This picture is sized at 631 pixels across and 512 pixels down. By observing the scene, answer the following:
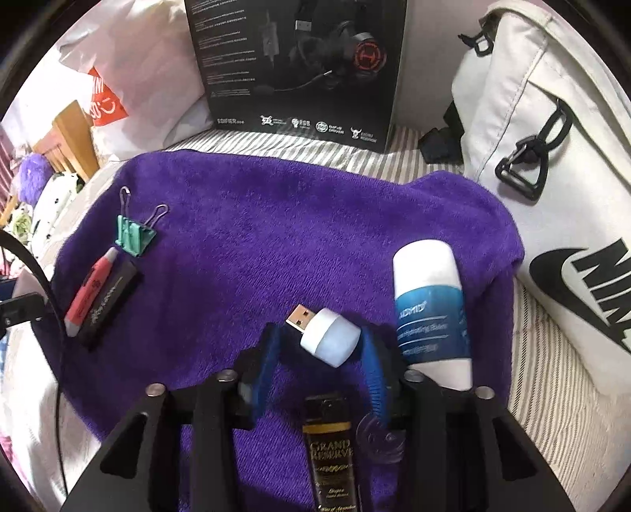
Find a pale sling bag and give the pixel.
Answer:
(552,158)

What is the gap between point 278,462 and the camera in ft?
0.303

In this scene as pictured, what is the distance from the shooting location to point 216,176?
16.5 centimetres

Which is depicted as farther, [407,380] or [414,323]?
[414,323]

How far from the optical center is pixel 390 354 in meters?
0.090

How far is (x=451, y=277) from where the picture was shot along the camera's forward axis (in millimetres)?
104

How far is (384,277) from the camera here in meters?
0.141

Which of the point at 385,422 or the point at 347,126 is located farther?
the point at 347,126

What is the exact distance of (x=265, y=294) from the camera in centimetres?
13.8

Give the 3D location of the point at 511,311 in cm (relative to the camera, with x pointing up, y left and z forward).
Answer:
(-2.3, -10.1, 9.8)

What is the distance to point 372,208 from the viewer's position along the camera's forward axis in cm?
14.4

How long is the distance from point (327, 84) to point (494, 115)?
0.140 metres

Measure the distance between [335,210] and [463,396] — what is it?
12.6 centimetres

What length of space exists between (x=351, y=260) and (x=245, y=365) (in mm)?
90

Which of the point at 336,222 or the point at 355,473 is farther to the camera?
the point at 336,222

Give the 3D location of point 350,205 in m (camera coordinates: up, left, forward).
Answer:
(0.039, -0.019, 0.148)

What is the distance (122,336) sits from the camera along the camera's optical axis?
12.4 centimetres

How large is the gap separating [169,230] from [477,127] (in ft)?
0.788
